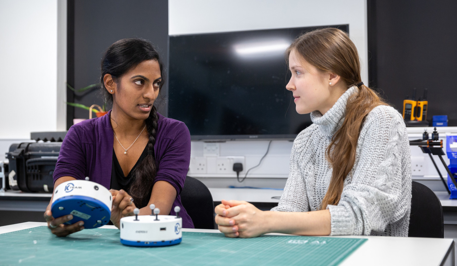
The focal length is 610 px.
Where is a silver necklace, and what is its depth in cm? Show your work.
Location: (132, 143)
Edges: (120, 145), (145, 127)
Size in pixels = √((145 - 120)² + (145 - 127)²) = 31 px
True size ≈ 9.3 cm
Depth = focal length × true size / size in pixels = 610 × 9.3 / 31 = 183.0 cm
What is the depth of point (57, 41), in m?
2.959
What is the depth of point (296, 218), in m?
1.420
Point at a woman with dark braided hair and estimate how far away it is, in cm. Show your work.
Location: (128, 141)
Edges: (118, 227), (140, 39)
Size in pixels = √((140 - 118)² + (227 - 39)²) = 189 px
True size ≈ 57.6 cm
Depth = focal length × true size / size in pixels = 610 × 57.6 / 189 = 185.9 cm
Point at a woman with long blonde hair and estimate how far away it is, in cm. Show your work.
Location: (336, 154)
Edges: (325, 234), (347, 35)
Size in pixels = √((347 - 325)² + (234 - 35)²) = 200 px
True size ≈ 52.2 cm
Depth = focal length × true size / size in pixels = 610 × 52.2 / 200 = 159.2 cm
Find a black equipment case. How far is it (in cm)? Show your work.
Location: (33, 165)
Edges: (26, 191), (39, 142)
Size in pixels = √((39 - 26)² + (191 - 142)²) = 51 px
True size ≈ 20.5 cm
Depth = focal length × true size / size in pixels = 610 × 20.5 / 51 = 245.2 cm
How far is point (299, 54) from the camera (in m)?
1.694
